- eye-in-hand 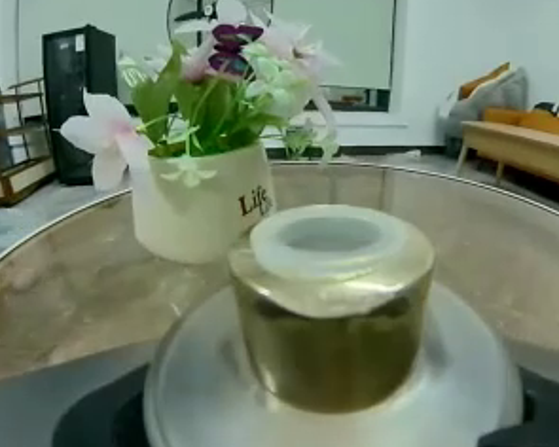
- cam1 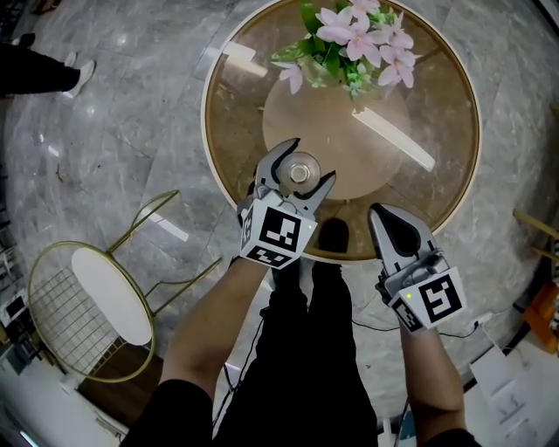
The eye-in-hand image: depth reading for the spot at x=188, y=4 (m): 1.49
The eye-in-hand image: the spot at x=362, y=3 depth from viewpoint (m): 2.03
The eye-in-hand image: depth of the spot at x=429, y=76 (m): 2.19
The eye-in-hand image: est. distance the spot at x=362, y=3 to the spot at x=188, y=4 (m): 1.55
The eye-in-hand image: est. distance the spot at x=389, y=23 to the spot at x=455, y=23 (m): 0.66
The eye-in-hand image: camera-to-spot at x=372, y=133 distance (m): 2.39
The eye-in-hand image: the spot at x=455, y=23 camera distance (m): 1.97
